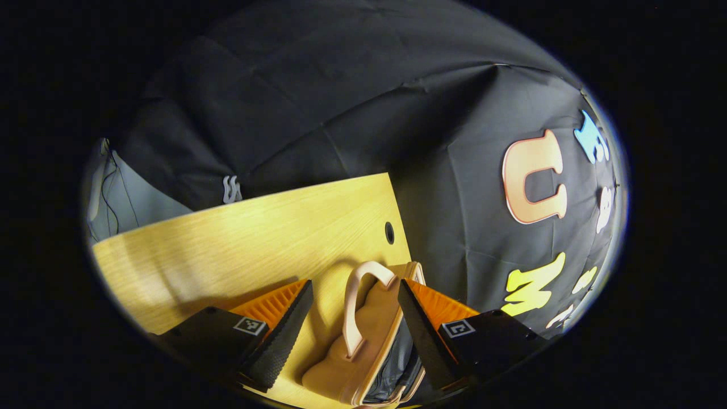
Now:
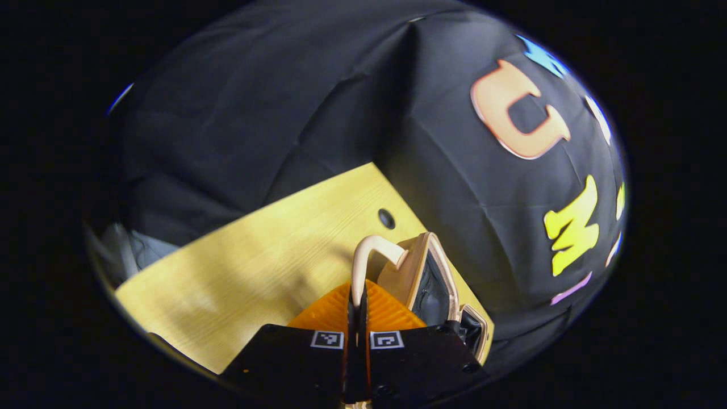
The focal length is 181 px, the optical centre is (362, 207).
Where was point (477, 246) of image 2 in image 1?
[443, 282]
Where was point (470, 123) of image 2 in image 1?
[491, 175]
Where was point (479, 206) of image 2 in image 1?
[462, 247]
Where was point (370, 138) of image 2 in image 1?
[394, 151]
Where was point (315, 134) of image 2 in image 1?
[346, 124]
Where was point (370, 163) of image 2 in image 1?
[385, 174]
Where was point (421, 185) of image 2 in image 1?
[421, 212]
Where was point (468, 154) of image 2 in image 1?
[477, 200]
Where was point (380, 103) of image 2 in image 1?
[424, 123]
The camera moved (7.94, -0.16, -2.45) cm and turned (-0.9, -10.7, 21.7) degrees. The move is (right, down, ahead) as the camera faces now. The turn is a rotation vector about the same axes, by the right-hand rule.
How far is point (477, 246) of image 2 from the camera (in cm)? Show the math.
In image 1: (443, 282)
Lens distortion: too large to triangulate
Depth by eye ≈ 46.8 cm
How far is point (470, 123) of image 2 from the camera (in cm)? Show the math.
In image 1: (491, 175)
Lens distortion: too large to triangulate
Depth by eye ≈ 33.1 cm
